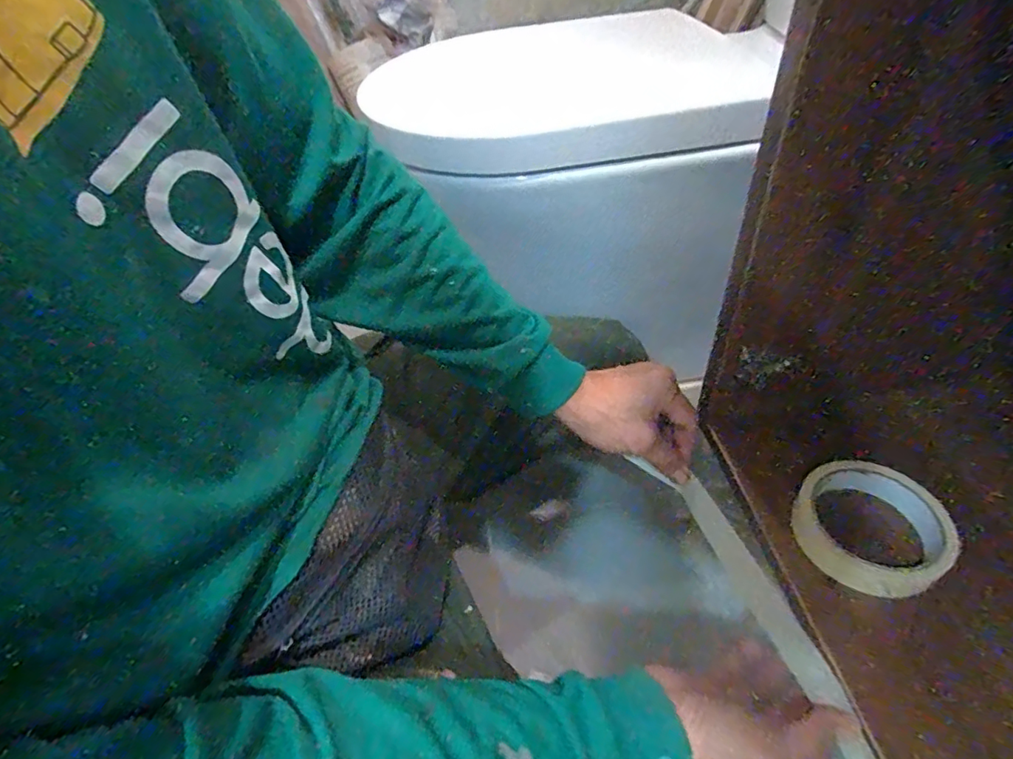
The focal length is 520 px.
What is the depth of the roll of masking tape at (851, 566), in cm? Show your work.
Edges: (792, 529), (957, 530)
Actual size ≈ 12.1 cm
Size in the image = √((957 - 792)² + (530 - 529)²) = 165 px
Distance = focal length × actual size / size in the image = 520 × 12.1 / 165 = 38.1 cm
